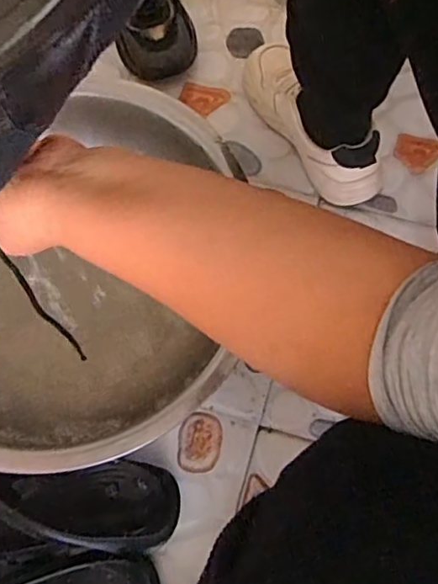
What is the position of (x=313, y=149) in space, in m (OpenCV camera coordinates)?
(0.111, -0.165, 0.675)

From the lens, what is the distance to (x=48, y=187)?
0.315 metres

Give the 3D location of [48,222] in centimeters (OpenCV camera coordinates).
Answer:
(-9.3, -3.8, 32.0)

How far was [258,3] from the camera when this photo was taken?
851mm

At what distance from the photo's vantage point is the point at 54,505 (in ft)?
1.835

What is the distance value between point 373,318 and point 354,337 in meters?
0.012

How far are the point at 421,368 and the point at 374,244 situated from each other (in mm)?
78

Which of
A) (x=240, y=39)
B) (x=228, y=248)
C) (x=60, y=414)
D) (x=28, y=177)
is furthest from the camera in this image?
(x=240, y=39)

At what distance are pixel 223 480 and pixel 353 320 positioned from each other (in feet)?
1.371

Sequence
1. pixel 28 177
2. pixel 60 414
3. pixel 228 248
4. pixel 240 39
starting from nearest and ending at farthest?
1. pixel 228 248
2. pixel 28 177
3. pixel 60 414
4. pixel 240 39

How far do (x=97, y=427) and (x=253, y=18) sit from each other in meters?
0.615

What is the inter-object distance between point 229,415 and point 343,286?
0.409m

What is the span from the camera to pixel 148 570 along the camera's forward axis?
0.560 m

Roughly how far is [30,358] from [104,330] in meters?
0.083

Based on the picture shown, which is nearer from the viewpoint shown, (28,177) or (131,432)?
(28,177)

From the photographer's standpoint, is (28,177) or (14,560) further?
(14,560)

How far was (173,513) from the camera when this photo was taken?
569 mm

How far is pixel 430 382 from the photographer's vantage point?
211mm

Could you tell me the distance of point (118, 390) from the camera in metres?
0.598

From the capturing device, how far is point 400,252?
0.272m

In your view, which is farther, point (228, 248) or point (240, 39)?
point (240, 39)

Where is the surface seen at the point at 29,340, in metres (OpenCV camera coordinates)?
(-0.203, 0.053, 0.620)

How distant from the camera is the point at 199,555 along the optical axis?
0.586 m
